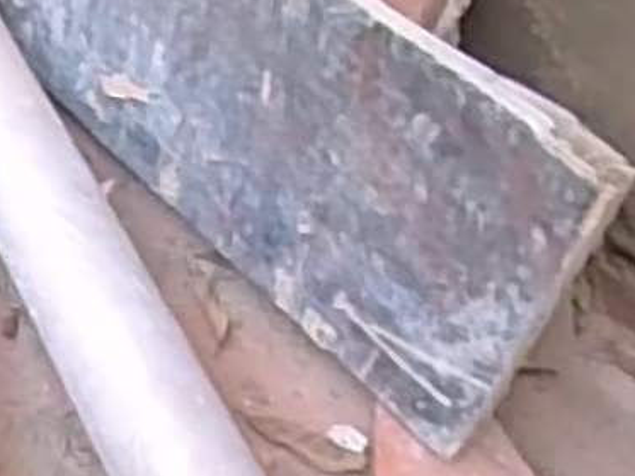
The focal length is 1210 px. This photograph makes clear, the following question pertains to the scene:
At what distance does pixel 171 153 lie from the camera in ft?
2.525

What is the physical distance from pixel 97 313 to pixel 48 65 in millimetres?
247

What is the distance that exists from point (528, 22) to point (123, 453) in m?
0.325

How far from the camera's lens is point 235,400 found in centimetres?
73.0

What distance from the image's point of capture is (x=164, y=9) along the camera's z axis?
73.7 centimetres

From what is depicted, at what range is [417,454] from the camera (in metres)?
0.685

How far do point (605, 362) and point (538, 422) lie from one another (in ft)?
0.182

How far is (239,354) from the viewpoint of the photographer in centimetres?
74.8

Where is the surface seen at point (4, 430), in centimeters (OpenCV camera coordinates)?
(-18.3, 11.2, 70.2)

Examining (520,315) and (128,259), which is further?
(128,259)

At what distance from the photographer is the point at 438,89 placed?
61.0 cm

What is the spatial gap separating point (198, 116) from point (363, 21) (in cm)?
15.4

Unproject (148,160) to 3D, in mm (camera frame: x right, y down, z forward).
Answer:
(-111, -51, 788)

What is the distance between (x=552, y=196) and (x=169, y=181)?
0.284m

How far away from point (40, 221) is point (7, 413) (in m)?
0.115

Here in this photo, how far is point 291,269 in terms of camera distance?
2.364 ft

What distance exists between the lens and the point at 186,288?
30.37 inches

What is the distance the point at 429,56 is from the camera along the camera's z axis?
0.611m

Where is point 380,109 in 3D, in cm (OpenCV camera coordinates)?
(3.3, -6.8, 63.7)
